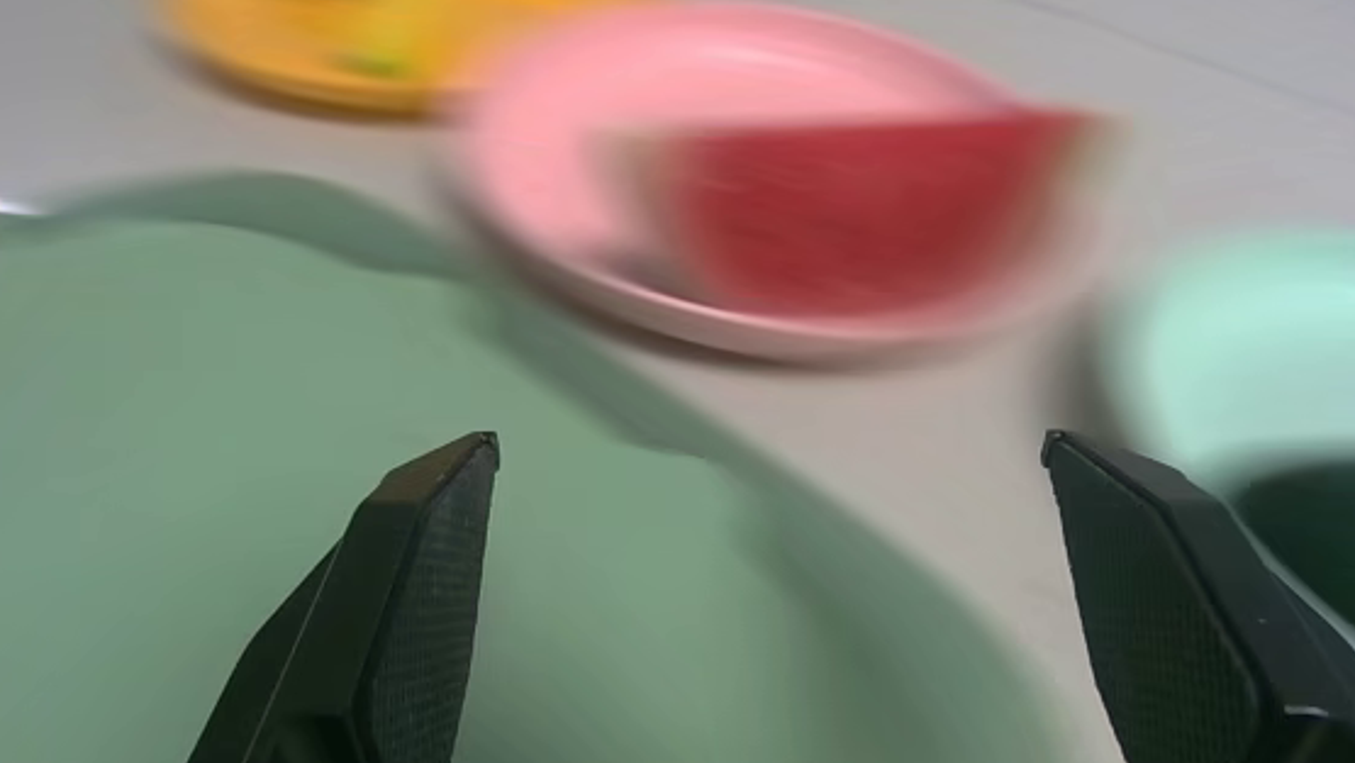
<question>Would the red watermelon wedge at pixel [788, 220] make it through a 10 cm-wide passage? True or false?</question>
<answer>true</answer>
<question>Please report the distance between the lens and the red watermelon wedge at pixel [788, 220]. Reply in plain English.</question>
<answer>The camera depth at the red watermelon wedge at pixel [788, 220] is 25 cm.</answer>
<question>From the image, estimate how long the red watermelon wedge at pixel [788, 220] really is. Reply in plain English.</question>
<answer>Based on the photo, the length of the red watermelon wedge at pixel [788, 220] is estimated at 11 cm.</answer>
<question>Along the viewing direction, how far away is the mint green plate at pixel [1275, 349]? Reply in plain English.</question>
<answer>The depth of the mint green plate at pixel [1275, 349] is 28 cm.</answer>
